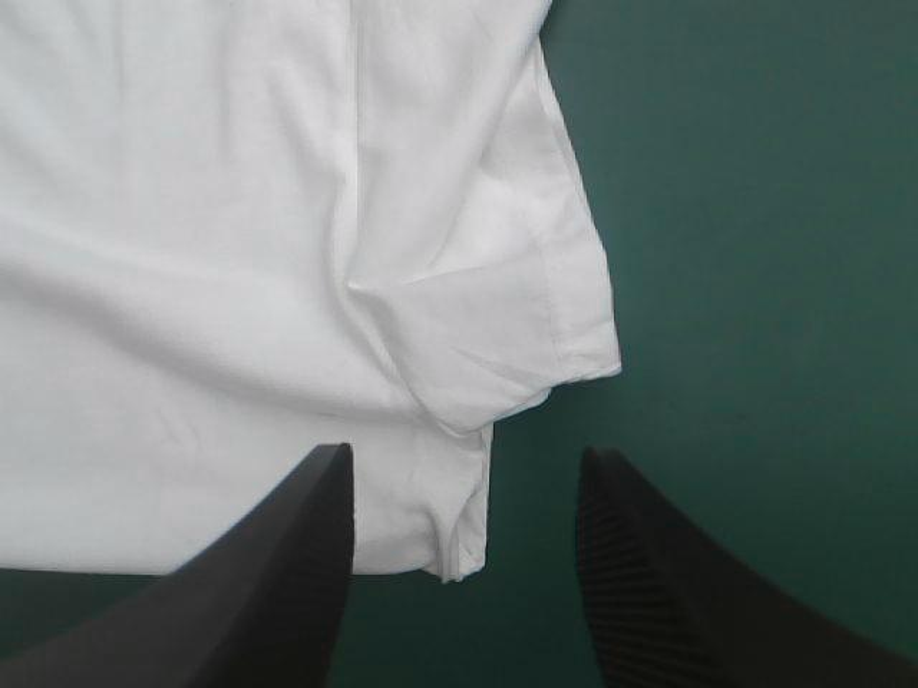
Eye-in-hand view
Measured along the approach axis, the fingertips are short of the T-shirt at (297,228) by 17 cm.
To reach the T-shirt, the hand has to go left.
